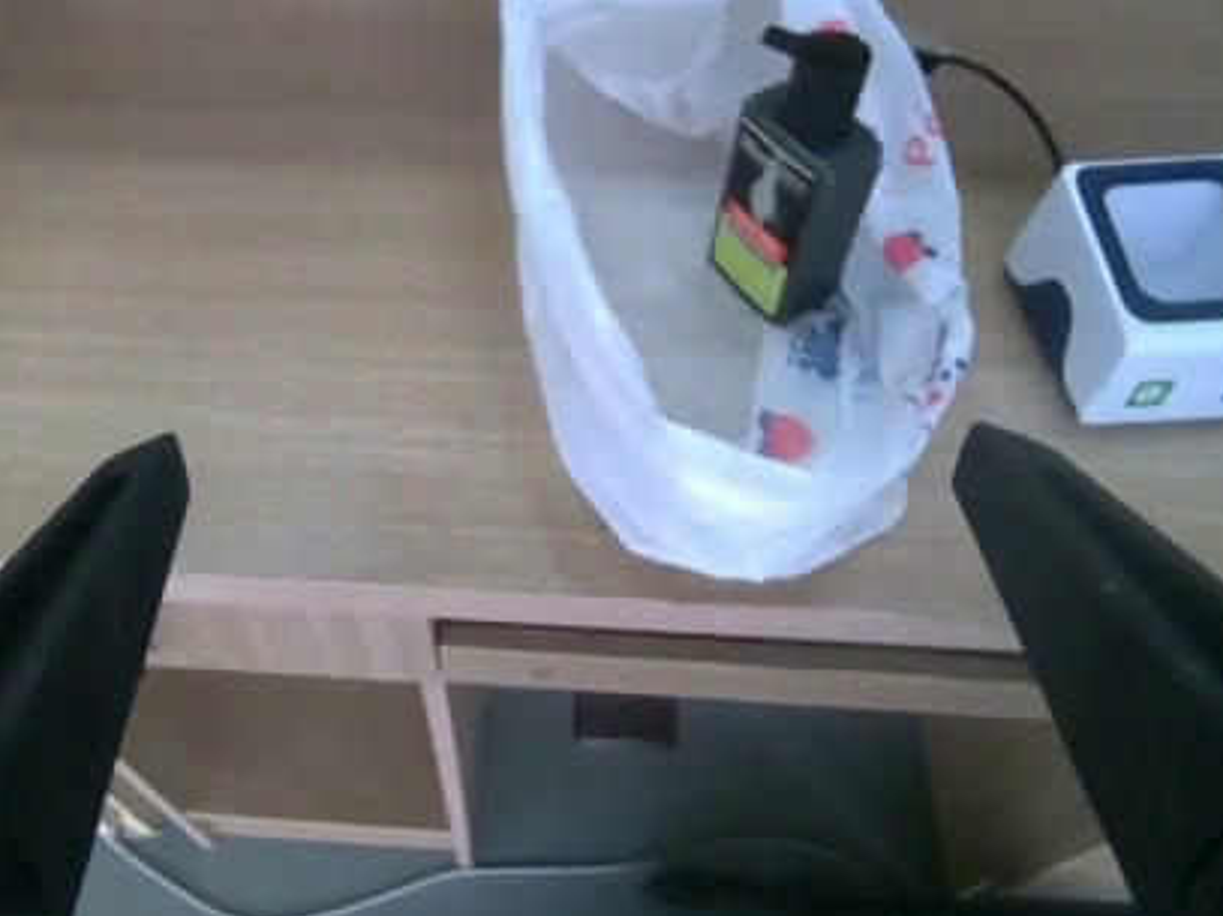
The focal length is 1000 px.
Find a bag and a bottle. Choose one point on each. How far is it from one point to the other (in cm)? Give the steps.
Bag: at (698, 485), depth ≈ 34.1 cm
Bottle: at (806, 160), depth ≈ 41.0 cm
Gap across the image ≈ 14.9 cm
Depth gap = 41.0 - 34.1 = 6.9 cm
Distance = √(gap across the image² + depth gap²) = √(14.9² + 6.9²) = 16.4 cm
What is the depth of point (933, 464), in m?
0.44
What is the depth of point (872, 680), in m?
0.49
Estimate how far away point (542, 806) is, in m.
1.04
